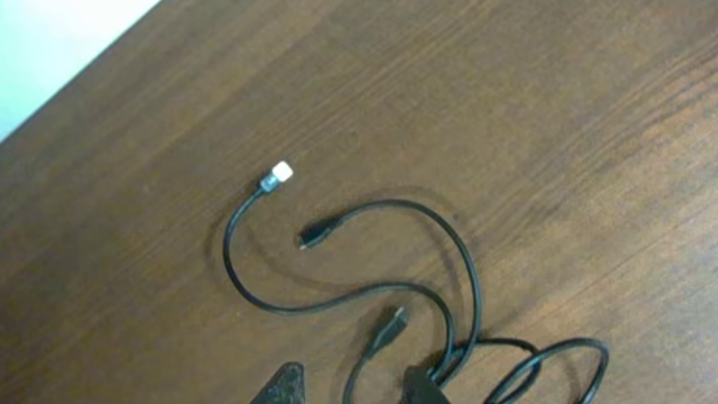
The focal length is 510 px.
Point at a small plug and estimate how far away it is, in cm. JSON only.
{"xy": [390, 329], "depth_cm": 41.7}
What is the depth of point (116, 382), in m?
0.494
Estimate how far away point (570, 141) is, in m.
0.410
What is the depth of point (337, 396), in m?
0.432
